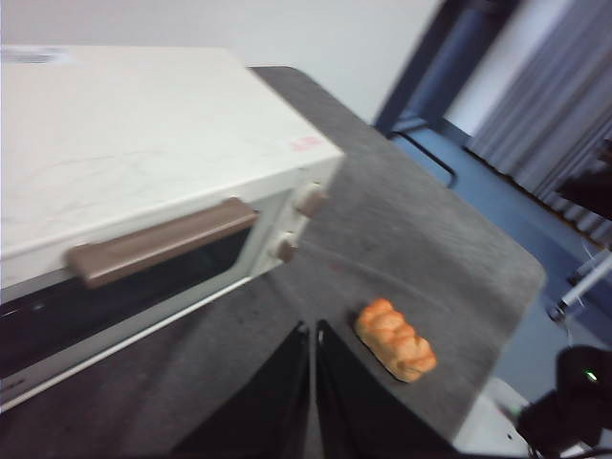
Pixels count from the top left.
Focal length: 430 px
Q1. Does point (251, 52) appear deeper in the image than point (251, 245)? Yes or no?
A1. Yes

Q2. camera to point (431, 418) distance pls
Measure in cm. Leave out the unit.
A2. 51.4

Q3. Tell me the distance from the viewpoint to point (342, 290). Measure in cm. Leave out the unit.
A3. 60.8

